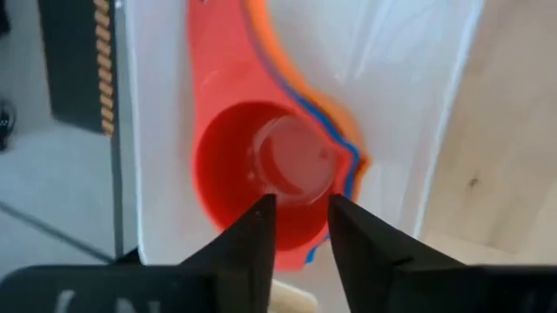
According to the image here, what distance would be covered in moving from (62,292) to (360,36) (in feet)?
0.542

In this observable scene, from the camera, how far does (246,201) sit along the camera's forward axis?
0.154 m

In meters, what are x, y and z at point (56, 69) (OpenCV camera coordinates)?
(-1.176, -0.473, 1.459)

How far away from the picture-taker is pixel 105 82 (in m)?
1.347

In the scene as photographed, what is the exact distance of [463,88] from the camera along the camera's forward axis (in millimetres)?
145

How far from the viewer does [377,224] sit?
0.251ft

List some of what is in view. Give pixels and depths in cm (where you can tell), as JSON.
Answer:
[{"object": "basket", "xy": [156, 130]}, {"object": "red cup", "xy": [252, 165], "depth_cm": 15.9}]

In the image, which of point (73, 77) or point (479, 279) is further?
point (73, 77)

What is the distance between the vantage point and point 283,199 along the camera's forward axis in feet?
0.520

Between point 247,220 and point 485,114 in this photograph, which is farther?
point 485,114

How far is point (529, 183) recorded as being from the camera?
0.144 metres

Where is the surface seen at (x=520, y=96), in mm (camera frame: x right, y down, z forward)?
(117, -31, 137)

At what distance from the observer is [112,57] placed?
1297 millimetres

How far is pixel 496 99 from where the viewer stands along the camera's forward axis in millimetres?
141

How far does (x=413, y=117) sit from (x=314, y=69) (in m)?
0.064

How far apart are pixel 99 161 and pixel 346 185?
5.630ft

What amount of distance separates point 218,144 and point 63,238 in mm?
2236

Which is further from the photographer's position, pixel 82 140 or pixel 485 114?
pixel 82 140
